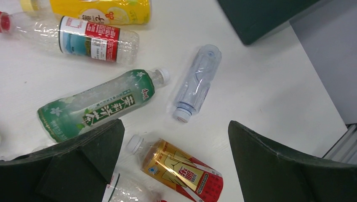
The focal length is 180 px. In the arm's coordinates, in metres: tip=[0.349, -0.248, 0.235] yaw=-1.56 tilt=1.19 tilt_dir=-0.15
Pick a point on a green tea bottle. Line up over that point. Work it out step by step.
Green tea bottle: at (96, 107)
Spot straight below the gripper: (141, 138)
Error right in the image ≈ -0.076 m
Error up in the image ≈ 0.043 m
Image right, in the arm's axes = (cos(yaw), sin(yaw)) = (cos(-1.56), sin(-1.56)) = (0.011, -1.000)
Image up, in the arm's axes = (-sin(yaw), cos(yaw)) = (1.000, 0.011)
Move = error right · image right + error up · image up = -0.076 · (0.011, -1.000) + 0.043 · (1.000, 0.011) = (0.042, 0.076) m
New position = tip + move = (0.349, -0.248) + (0.042, 0.076) = (0.391, -0.172) m
Length of the move = √(0.042² + 0.076²) = 0.087 m
Lined up before the move (within 0.02 m)? 0.087 ≥ 0.02, so no
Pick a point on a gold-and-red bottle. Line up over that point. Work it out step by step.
Gold-and-red bottle: at (181, 167)
Spot straight below the gripper: (141, 138)
Error right in the image ≈ 0.065 m
Error up in the image ≈ -0.048 m
Image right, in the arm's axes = (cos(yaw), sin(yaw)) = (cos(-1.56), sin(-1.56)) = (0.011, -1.000)
Image up, in the arm's axes = (-sin(yaw), cos(yaw)) = (1.000, 0.011)
Move = error right · image right + error up · image up = 0.065 · (0.011, -1.000) + (-0.048) · (1.000, 0.011) = (-0.047, -0.066) m
New position = tip + move = (0.349, -0.248) + (-0.047, -0.066) = (0.302, -0.314) m
Length of the move = √((-0.047)² + (-0.066)²) = 0.081 m
Lined up before the move (within 0.02 m)? 0.081 ≥ 0.02, so no
